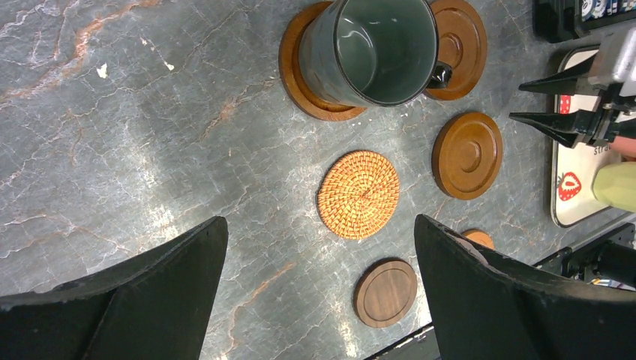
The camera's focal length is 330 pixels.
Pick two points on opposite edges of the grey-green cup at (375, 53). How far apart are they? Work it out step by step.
Real span ≈ 11.2 cm
Opposite edges: (299, 53), (437, 53)
Span in pixels = 437 − 299 = 138 px
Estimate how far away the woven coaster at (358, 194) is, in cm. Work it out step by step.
Real span ≈ 9.9 cm
Opposite edges: (339, 235), (379, 154)
Span in pixels = √((379 − 339)² + (235 − 154)²) = 90 px
Depth = focal length × real span ÷ span in pixels = 330 × 9.9 ÷ 90 = 36.3 cm
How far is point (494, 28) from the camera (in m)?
0.392
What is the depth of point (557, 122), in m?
0.341
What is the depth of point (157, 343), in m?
0.085
